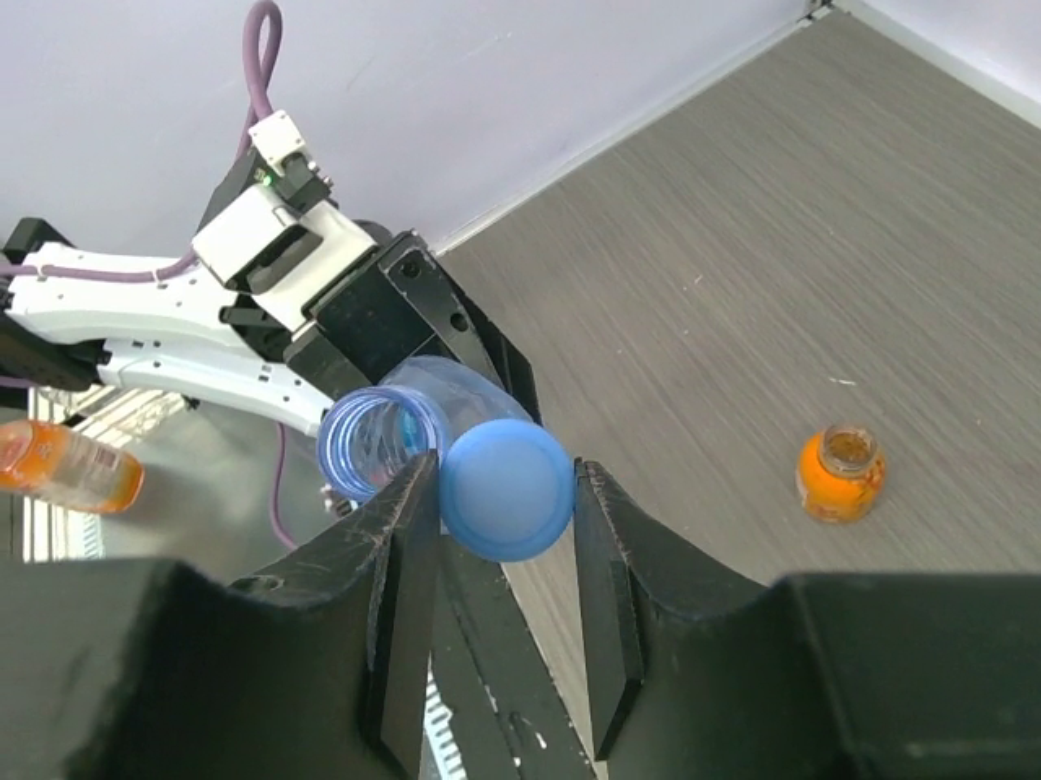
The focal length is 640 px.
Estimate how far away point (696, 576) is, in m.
0.08
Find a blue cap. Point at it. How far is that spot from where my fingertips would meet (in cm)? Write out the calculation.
Where the fingertips would meet: at (510, 466), depth ≈ 14.9 cm
Blue cap: at (508, 475), depth ≈ 13.5 cm
Ahead = object depth - fingertip depth = 13.5 - 14.9 = -1.4 cm
Right of the fingertips ≈ 0.0 cm
Down from the fingertips ≈ 0.0 cm
Total distance = √(ahead² + right² + down²) = √((-1.4)² + 0.0² + 0.0²) = 1.4 cm
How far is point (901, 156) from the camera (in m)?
0.68
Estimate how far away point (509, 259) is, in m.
0.80
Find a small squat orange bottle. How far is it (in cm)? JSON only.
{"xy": [840, 475], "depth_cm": 47.2}
